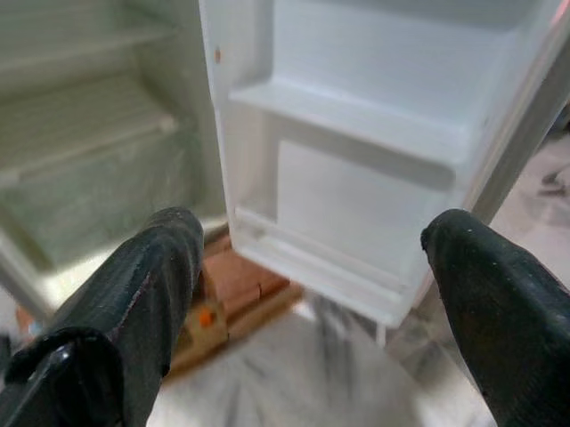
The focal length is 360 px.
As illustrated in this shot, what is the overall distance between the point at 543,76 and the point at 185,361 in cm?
81.2

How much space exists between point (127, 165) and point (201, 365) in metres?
0.486

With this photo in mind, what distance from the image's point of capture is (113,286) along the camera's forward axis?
6.2 centimetres

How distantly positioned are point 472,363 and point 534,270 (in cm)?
2.6

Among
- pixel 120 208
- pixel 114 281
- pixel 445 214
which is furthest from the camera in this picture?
pixel 120 208

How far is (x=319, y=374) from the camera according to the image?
0.840m

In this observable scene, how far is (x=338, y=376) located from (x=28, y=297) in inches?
25.59

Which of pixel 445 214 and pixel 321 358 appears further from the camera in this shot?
pixel 321 358

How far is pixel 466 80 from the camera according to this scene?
1.272 ft

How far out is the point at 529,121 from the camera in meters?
0.361

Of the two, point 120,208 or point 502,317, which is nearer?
point 502,317

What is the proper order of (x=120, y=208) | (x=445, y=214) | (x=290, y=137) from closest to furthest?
1. (x=445, y=214)
2. (x=290, y=137)
3. (x=120, y=208)

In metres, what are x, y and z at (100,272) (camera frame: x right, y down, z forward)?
(-0.034, 0.012, 0.067)

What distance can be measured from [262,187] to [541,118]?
406 millimetres

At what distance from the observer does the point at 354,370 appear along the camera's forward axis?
2.785 feet

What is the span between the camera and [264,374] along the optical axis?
83.5cm

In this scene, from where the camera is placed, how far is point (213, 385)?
814 millimetres

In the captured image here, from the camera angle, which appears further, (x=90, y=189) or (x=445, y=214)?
(x=90, y=189)

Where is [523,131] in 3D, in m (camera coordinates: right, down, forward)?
(0.245, -0.081, 0.370)

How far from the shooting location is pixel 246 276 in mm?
804

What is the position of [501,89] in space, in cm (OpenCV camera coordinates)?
(21.5, -11.9, 35.6)

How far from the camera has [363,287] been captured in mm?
607

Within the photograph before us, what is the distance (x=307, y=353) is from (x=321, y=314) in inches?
4.25
